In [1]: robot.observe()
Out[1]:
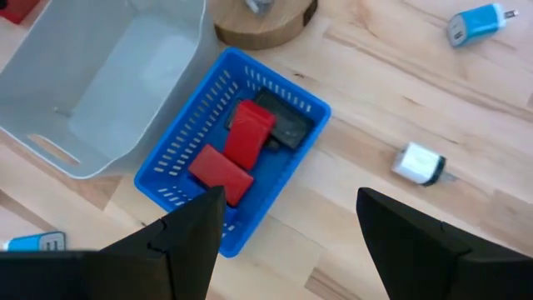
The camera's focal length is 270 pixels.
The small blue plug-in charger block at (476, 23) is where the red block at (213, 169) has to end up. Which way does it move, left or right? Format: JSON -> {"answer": "right"}
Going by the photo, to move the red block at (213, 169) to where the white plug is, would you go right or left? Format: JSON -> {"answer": "right"}
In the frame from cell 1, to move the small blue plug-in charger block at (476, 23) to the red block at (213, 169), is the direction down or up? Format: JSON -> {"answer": "down"}
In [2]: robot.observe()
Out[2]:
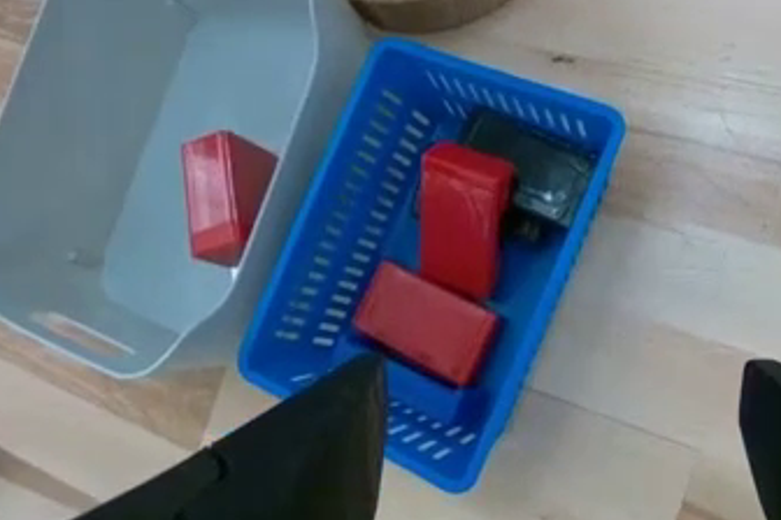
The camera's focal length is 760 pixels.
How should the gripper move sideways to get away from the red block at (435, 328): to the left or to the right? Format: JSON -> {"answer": "right"}
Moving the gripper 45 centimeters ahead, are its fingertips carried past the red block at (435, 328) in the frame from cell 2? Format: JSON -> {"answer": true}
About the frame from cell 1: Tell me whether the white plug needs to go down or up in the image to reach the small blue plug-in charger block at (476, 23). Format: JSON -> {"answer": "up"}
